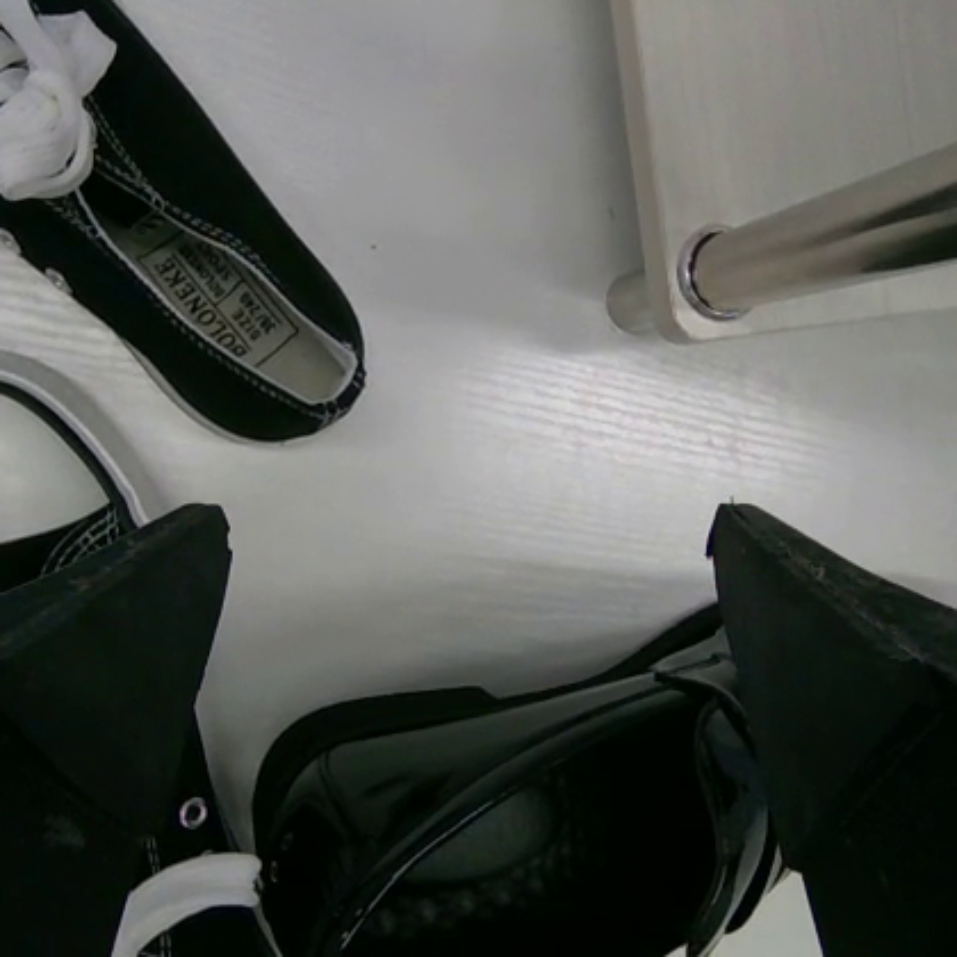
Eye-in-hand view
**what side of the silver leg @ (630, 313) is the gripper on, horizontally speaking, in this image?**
left

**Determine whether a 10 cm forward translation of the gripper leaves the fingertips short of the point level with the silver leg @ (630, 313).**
Yes.

